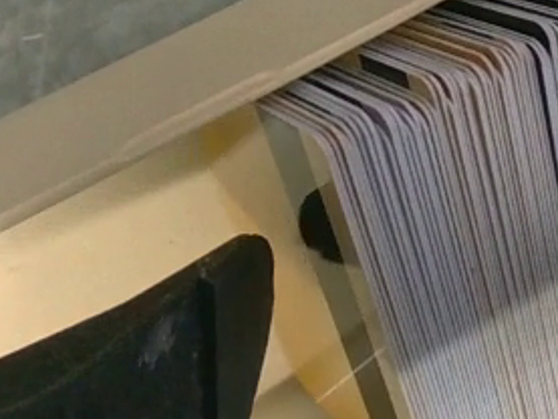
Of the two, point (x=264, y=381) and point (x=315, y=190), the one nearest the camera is point (x=315, y=190).
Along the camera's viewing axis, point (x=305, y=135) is 12.5 cm out.
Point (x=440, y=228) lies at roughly 13.1 cm from the camera.
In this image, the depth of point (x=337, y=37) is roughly 13.0 cm.
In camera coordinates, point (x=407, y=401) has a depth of 14.5 cm.
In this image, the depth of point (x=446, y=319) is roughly 13.9 cm.
